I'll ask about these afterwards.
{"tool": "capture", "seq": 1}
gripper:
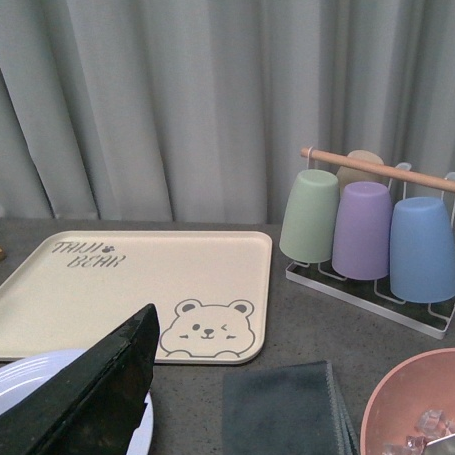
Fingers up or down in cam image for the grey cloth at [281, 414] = Down.
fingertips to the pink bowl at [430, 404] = 0.31 metres.
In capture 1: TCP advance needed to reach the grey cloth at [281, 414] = 0.16 metres.
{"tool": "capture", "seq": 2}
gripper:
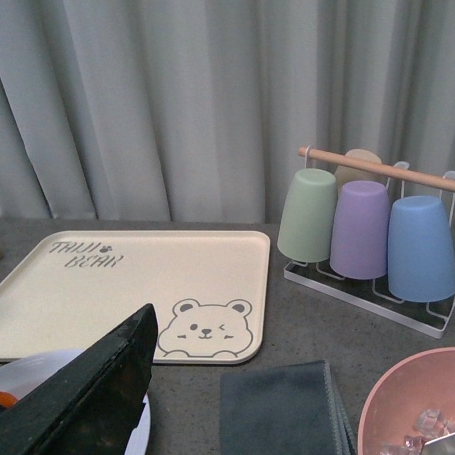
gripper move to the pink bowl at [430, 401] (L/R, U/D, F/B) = 0.12 metres to the right, 0.24 metres down, 0.15 metres forward.
